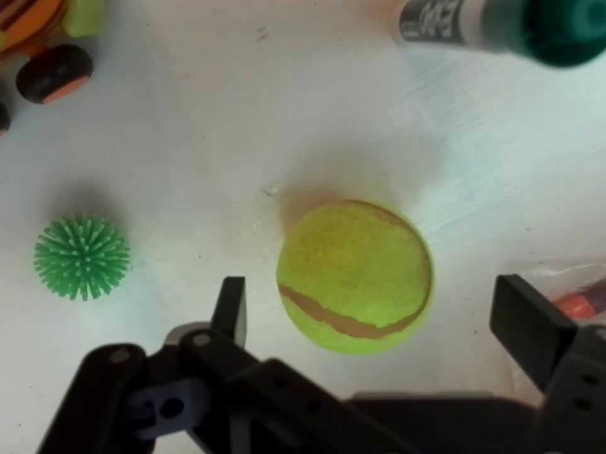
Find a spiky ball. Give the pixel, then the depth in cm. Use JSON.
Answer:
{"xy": [81, 258], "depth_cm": 19.0}

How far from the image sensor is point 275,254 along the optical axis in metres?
0.218

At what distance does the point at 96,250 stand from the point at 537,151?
0.191 meters

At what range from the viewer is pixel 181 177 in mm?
202

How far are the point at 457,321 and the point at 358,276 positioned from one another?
0.100 metres

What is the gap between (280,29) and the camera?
0.587ft

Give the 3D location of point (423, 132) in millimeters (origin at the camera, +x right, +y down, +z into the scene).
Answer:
(50, -40, 196)

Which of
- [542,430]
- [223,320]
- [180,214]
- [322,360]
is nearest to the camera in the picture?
[542,430]

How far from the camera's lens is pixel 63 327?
0.766ft

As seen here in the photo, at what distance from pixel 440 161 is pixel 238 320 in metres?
0.118

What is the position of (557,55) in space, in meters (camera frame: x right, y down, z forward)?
(0.040, -0.027, 0.075)

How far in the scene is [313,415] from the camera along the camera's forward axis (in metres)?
0.082

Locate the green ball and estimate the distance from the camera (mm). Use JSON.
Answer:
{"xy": [355, 278], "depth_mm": 158}

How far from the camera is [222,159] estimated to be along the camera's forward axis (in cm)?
19.9

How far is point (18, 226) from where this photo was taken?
211mm

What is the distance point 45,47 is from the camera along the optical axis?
0.157 m

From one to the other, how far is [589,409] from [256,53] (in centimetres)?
15.7

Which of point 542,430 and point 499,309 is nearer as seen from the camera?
point 542,430

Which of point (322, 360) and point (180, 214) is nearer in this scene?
point (180, 214)
